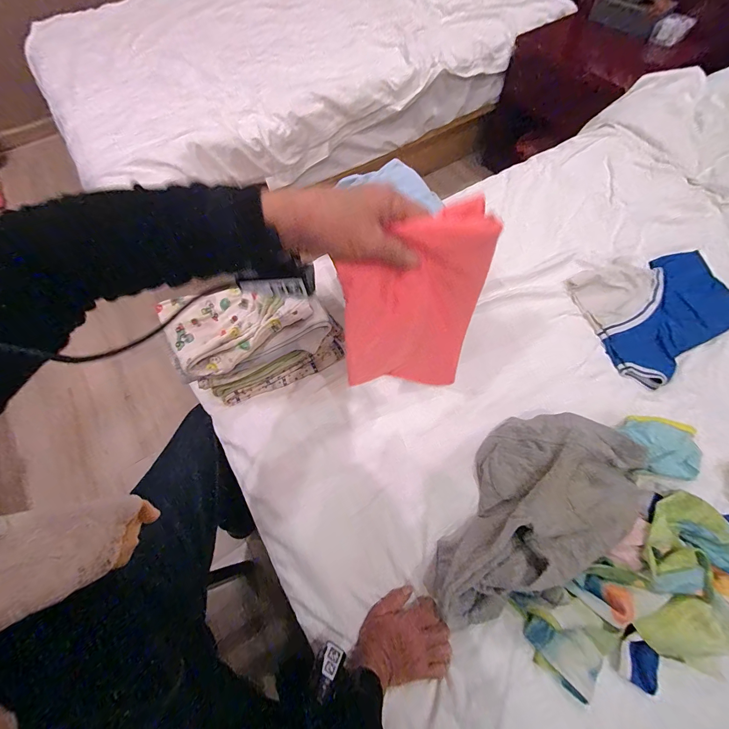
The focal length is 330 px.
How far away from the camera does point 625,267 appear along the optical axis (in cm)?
75.4

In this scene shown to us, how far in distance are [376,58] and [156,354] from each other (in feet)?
4.472

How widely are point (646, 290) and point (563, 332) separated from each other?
0.717 feet

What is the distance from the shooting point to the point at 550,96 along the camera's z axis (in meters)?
1.474

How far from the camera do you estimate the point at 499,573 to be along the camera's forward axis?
1.492ft

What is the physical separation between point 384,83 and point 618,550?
144.9cm

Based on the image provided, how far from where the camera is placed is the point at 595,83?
55.33 inches

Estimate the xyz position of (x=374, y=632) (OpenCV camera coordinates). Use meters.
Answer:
(0.014, 0.388, 0.483)

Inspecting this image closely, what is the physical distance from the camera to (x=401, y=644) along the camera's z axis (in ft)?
1.544

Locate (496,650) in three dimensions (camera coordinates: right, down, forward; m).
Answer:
(0.183, 0.397, 0.462)

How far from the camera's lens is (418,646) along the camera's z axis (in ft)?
1.532

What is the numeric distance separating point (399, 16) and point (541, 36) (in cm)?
60.2

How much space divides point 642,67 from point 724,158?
77.9 cm

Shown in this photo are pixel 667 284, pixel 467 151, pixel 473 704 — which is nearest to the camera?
pixel 473 704

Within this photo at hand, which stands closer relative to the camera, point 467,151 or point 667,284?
point 667,284

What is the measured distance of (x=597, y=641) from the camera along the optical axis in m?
0.446

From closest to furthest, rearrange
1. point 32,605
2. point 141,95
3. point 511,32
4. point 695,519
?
1. point 32,605
2. point 695,519
3. point 141,95
4. point 511,32

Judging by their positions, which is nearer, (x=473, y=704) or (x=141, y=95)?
(x=473, y=704)

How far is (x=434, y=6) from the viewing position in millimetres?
1436

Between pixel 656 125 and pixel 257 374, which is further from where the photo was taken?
pixel 656 125

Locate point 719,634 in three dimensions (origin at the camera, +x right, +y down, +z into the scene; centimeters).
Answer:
(45.6, 34.8, 42.9)

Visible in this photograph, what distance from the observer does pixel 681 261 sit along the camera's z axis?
767 millimetres

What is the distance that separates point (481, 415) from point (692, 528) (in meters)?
0.332
